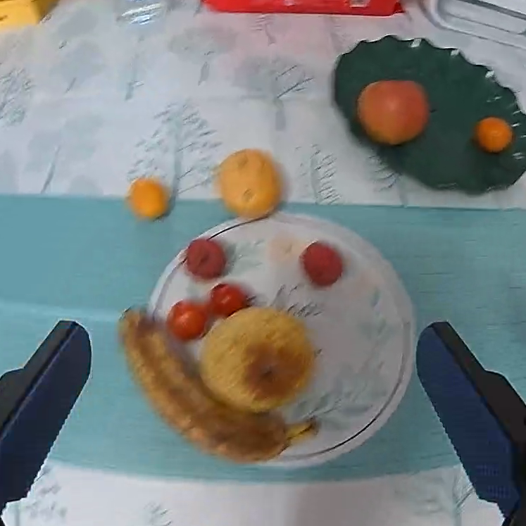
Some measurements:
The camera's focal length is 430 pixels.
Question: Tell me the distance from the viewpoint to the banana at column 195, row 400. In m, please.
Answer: 0.247

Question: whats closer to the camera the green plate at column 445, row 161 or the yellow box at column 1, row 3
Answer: green plate

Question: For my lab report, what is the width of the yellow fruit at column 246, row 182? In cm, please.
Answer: 5.2

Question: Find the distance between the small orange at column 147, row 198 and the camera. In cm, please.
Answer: 34.3

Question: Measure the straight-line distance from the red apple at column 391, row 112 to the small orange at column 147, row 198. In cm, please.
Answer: 22.7

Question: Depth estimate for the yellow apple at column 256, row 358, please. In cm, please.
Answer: 24.3

